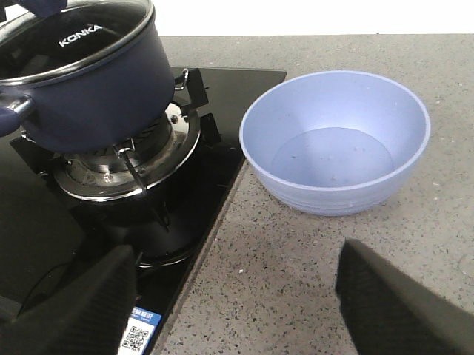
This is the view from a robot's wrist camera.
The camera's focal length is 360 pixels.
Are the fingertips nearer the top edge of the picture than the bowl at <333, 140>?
No.
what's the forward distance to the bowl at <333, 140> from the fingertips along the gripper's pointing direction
25.4 centimeters.
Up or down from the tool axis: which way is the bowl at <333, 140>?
Down.
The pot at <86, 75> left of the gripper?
Yes.
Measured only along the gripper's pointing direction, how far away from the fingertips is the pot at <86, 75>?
20.3 centimeters.
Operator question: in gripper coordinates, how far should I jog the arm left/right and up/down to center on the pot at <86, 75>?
Left by 12.0 centimeters, up by 3.9 centimeters.
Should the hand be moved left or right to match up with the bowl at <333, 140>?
Right.
